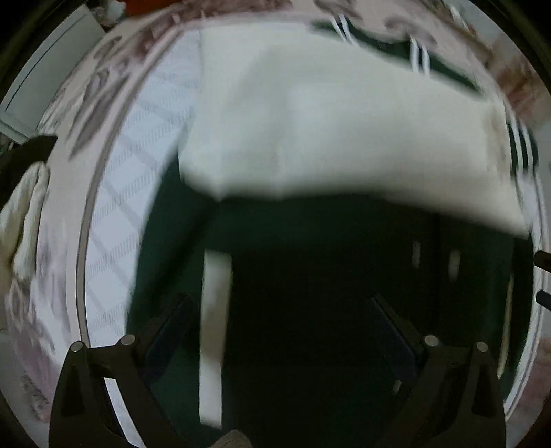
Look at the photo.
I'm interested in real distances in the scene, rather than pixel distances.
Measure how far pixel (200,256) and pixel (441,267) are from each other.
227 mm

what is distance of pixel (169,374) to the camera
153 mm

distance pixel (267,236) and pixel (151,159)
155 mm

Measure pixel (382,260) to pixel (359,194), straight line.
61 mm

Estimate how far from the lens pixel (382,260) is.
164 mm

